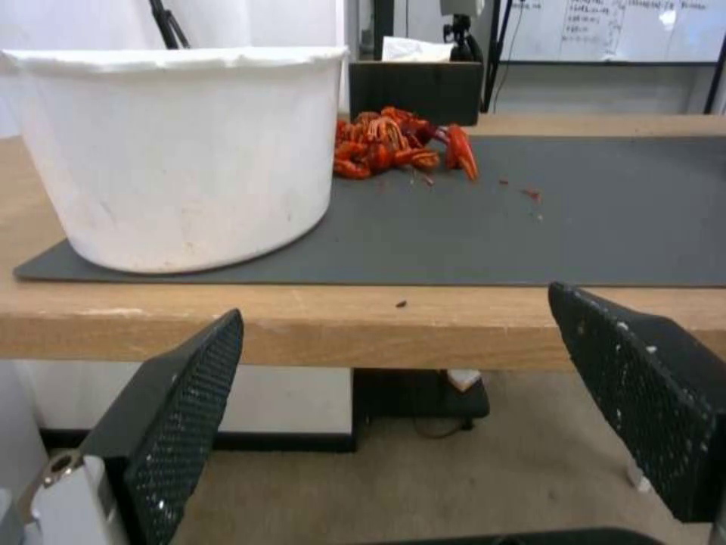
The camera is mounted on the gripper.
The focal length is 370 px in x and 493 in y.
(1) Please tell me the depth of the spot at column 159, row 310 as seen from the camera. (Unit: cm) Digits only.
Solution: 19.5
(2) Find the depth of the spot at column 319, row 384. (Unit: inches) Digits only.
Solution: 40.9
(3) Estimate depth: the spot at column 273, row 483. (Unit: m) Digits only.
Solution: 1.032
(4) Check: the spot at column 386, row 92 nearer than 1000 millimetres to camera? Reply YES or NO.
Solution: YES
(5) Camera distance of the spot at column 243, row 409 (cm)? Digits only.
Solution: 107.6
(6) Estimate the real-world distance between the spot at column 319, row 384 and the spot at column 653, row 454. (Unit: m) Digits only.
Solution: 1.000
